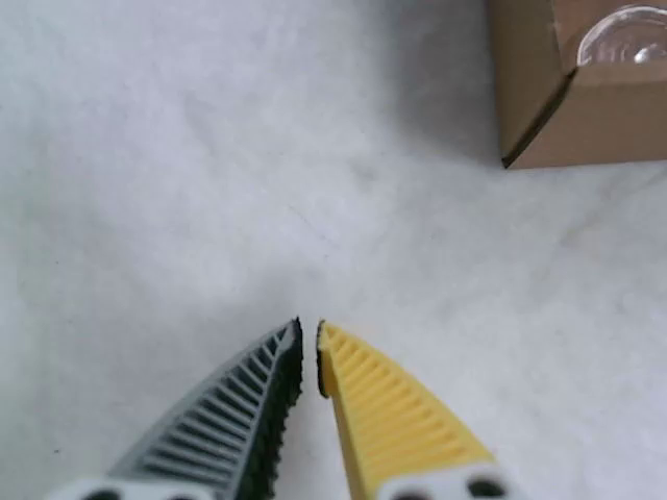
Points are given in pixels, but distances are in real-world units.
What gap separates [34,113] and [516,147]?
0.646 ft

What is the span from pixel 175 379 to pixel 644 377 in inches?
6.54

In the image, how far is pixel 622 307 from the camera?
6.54 inches

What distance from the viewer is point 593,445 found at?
0.519 feet

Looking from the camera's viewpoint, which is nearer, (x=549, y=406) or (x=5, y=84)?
(x=549, y=406)

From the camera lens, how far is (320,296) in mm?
177

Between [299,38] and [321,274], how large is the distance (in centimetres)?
10.1

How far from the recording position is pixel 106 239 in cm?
18.9

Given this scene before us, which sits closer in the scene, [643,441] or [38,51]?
[643,441]

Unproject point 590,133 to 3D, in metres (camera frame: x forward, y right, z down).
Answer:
(0.149, 0.081, -0.037)

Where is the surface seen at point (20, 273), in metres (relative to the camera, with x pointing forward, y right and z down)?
(0.189, -0.126, 0.009)

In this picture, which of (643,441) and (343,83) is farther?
(343,83)

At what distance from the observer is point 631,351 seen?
16.3 centimetres

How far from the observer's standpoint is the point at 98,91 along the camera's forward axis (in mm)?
202

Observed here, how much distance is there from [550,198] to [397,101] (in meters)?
0.070

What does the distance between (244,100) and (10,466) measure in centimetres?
16.8

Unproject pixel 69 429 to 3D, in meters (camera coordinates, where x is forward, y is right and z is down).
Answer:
(0.177, -0.100, 0.067)

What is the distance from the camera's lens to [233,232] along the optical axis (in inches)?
7.29

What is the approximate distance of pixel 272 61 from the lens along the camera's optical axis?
19.7 centimetres

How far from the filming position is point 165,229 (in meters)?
0.188

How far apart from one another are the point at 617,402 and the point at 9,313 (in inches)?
8.97
